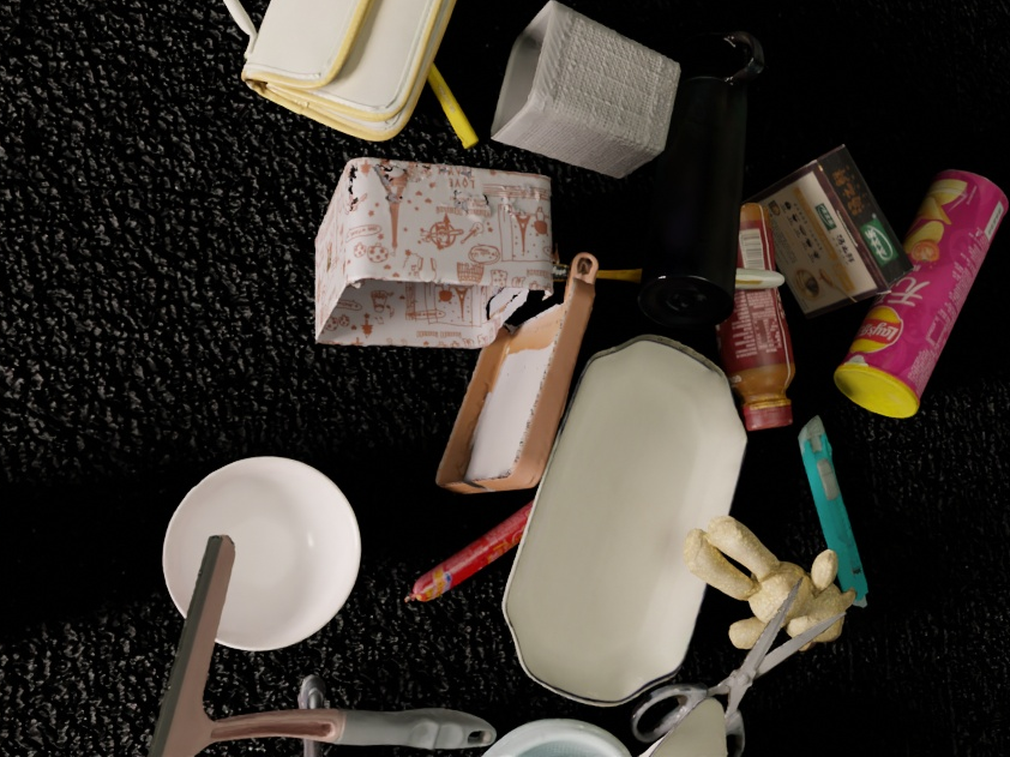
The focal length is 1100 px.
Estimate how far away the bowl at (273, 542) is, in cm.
71.0
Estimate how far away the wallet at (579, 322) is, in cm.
77.8
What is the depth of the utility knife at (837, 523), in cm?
88.9
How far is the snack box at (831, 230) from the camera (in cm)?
86.4
